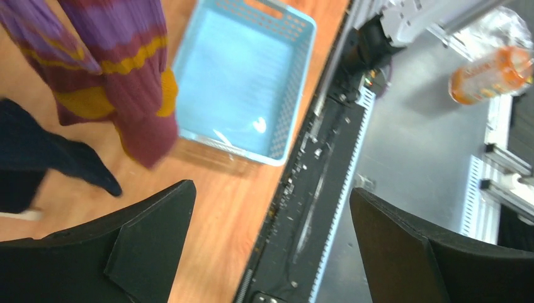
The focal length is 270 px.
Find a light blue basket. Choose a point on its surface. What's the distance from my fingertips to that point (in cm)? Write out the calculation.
Where the fingertips would meet: pixel (270, 188), depth ≈ 14.9 cm
Light blue basket: pixel (240, 65), depth ≈ 53.5 cm
Ahead = object depth - fingertip depth = 53.5 - 14.9 = 38.6 cm
Right of the fingertips ≈ -6.1 cm
Down from the fingertips ≈ -19.2 cm
Straight-line distance = √(ahead² + right² + down²) = √(38.6² + (-6.1)² + (-19.2)²) = 43.5 cm
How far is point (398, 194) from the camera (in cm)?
61.7
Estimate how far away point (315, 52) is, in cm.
60.8
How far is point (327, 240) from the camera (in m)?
0.534
